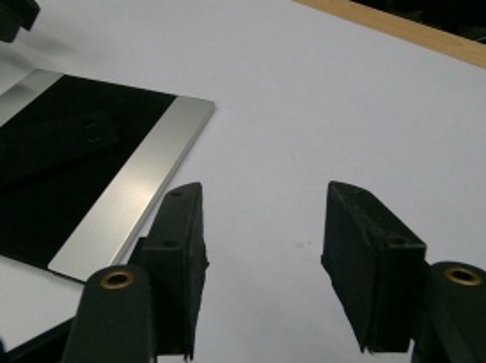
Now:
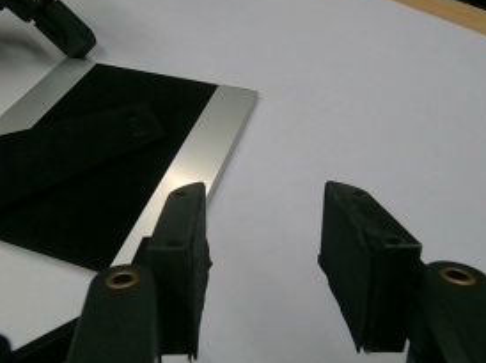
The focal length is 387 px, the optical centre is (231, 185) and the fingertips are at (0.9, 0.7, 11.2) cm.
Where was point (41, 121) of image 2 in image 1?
[4, 126]
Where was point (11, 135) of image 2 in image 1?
out of view
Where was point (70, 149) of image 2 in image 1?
[25, 154]
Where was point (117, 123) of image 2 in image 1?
[73, 130]
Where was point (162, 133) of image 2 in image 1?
[116, 139]
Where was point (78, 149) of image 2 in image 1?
[33, 154]
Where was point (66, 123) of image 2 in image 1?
[26, 128]
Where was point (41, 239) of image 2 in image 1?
out of view
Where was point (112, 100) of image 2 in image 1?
[71, 108]
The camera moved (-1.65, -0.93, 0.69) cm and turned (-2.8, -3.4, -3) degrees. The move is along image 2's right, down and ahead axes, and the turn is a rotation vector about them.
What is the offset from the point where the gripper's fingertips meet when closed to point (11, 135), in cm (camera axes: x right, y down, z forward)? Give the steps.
Match in image 1: out of view, so can't triangulate
Estimated depth: about 23.7 cm
Right of the camera = (x - centre x) * depth / focal length = (11 - 231) * 23.7 / 387 = -13.5 cm
Down from the camera = (y - centre y) * depth / focal length = (135 - 185) * 23.7 / 387 = -3.1 cm
Offset = (right, down, depth) - fingertips = (-13.5, -3.1, 23.7) - (0.9, 0.7, 11.2) = (-14.4, -3.8, 12.5) cm
Between the fingers? no
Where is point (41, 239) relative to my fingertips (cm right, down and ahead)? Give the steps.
Match in image 1: out of view, so can't triangulate
Estimated depth: about 19.3 cm
Right of the camera = (x - centre x) * depth / focal length = (41 - 231) * 19.3 / 387 = -9.5 cm
Down from the camera = (y - centre y) * depth / focal length = (239 - 185) * 19.3 / 387 = 2.7 cm
Offset = (right, down, depth) - fingertips = (-9.5, 2.7, 19.3) - (0.9, 0.7, 11.2) = (-10.4, 2.0, 8.1) cm
Between the fingers? no
